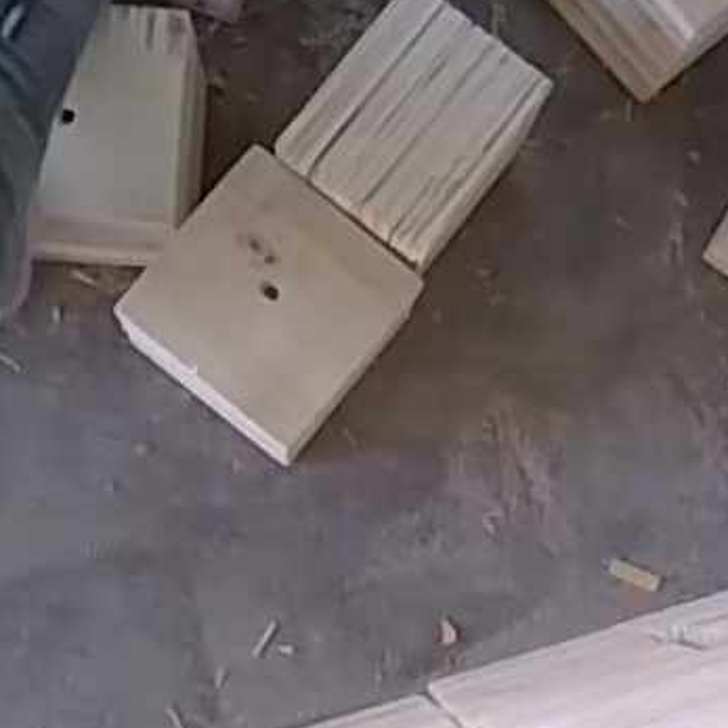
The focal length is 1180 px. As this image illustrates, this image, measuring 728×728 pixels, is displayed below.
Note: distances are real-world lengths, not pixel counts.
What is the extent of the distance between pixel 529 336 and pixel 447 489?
8.4 centimetres

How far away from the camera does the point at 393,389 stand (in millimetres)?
552

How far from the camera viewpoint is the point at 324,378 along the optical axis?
0.479 metres

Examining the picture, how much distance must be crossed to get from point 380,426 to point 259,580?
0.090 m

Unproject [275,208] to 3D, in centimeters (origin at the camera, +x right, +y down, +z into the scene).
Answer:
(-3.6, -6.2, 49.0)

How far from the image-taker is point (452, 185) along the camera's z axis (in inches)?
18.90

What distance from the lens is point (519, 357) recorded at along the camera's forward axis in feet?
1.842

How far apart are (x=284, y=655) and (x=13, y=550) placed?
0.130m

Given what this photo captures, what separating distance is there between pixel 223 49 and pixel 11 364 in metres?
0.182

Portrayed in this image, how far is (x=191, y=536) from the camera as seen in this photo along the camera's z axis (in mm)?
533

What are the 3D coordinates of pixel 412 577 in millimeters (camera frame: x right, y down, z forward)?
(22, 98, 535)

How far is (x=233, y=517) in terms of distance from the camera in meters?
0.537

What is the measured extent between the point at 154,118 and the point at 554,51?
0.685 feet

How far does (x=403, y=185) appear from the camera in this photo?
18.91 inches

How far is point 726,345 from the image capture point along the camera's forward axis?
56.8cm

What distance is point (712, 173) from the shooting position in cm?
58.1

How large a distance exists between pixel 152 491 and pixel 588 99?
0.926 feet

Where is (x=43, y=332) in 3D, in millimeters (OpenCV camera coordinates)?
(-147, -14, 547)
